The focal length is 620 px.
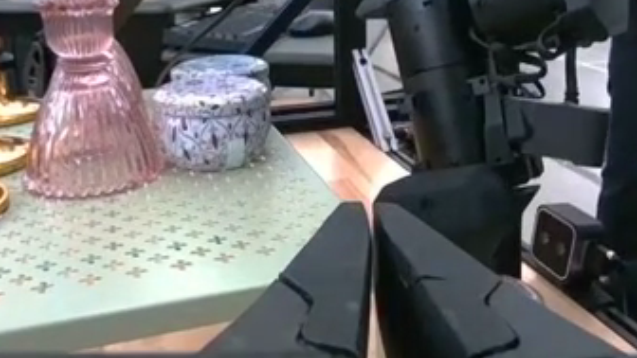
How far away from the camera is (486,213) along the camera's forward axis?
0.303m

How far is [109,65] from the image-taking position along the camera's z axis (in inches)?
12.48

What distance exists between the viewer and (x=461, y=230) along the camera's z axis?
0.973 feet

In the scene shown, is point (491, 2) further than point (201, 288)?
Yes

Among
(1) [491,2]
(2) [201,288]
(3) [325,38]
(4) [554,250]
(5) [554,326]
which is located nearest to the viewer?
(5) [554,326]

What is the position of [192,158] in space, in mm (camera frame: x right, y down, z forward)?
(-66, -11, 322)

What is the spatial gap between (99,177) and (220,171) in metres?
0.062

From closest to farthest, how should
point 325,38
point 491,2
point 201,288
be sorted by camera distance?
point 201,288, point 491,2, point 325,38

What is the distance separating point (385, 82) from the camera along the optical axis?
32.33 inches

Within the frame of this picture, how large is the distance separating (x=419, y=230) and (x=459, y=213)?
20.9cm

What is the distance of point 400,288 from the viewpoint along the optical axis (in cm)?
8.5

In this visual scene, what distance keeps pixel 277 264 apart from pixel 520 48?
0.177m

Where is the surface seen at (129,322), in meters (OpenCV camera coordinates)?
(-0.065, 0.049, 0.216)

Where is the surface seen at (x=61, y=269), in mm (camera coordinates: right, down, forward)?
(-98, 35, 238)

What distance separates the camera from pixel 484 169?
12.20 inches

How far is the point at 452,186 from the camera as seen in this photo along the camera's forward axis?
300 millimetres

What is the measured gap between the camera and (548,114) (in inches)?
12.21

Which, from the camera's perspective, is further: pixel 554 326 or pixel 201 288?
pixel 201 288

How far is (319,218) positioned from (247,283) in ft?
0.188

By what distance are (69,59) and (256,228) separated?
0.443 feet

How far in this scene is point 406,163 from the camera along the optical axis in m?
0.722

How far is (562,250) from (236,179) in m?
0.276

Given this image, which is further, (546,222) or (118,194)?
(546,222)
